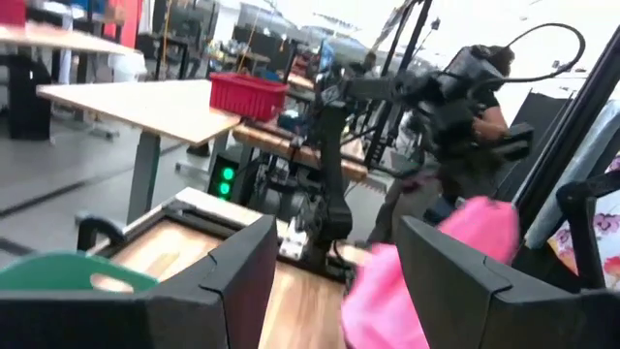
<question>Find the distance between pixel (x=443, y=172) and the camera.</question>
<answer>Around 0.42 metres</answer>
<question>Along the viewing direction, how far away is pixel (x=231, y=247)?</question>
<answer>Around 0.08 metres</answer>
<question>Between pixel (x=52, y=119) and pixel (x=352, y=271), what's closest to the camera?</question>
<answer>Pixel (x=352, y=271)</answer>
<question>Range to pixel (x=171, y=52)?</question>
<answer>Around 4.75 metres</answer>
